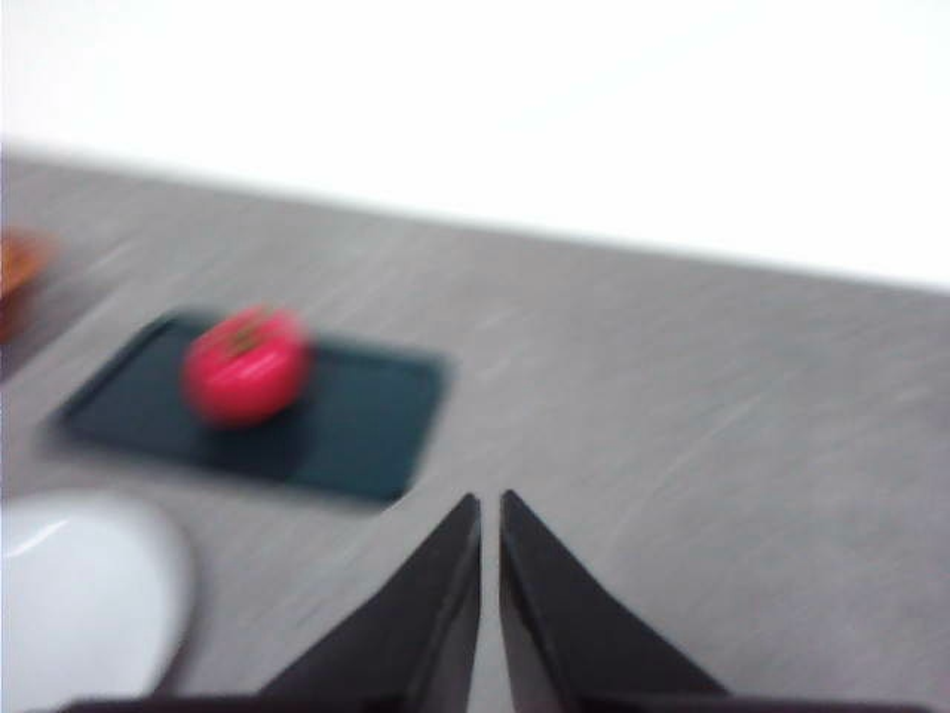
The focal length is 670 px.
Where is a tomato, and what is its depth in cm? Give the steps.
Position in the image: (245, 367)
Opposite edges: (220, 324), (273, 413)
Apparent size = √((273 − 220)² + (413 − 324)²) = 104 px
True size ≈ 7.6 cm
Distance = focal length × true size ÷ apparent size = 670 × 7.6 ÷ 104 = 49.0 cm
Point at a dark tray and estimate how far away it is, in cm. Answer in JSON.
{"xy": [351, 437], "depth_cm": 50.1}
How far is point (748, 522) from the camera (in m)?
0.47
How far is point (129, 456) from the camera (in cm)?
46.8
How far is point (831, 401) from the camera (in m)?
0.59
